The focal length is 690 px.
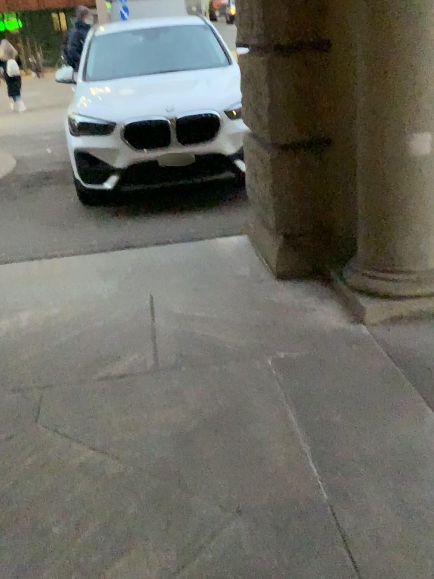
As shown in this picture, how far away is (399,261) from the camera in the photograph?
3408mm

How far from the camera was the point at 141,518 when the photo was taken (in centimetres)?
216

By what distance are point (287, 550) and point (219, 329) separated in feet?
5.01

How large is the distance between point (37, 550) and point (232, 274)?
2.29m

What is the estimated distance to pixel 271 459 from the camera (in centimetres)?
239

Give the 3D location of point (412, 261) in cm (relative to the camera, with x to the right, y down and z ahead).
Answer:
(95, -14, 340)

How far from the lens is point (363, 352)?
121 inches

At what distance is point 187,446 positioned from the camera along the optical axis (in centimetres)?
249

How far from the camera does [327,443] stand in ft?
8.04

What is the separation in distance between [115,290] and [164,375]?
1.12 m

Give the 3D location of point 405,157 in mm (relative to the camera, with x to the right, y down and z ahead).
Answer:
(878, -618, 3216)

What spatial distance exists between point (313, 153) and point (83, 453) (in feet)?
6.97

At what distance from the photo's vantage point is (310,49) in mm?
3584

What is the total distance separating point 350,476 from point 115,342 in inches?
57.4

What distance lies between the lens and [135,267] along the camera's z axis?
4350 millimetres

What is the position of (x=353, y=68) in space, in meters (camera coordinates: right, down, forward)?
(0.68, -1.09, 3.40)

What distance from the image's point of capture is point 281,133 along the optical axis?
12.3 feet
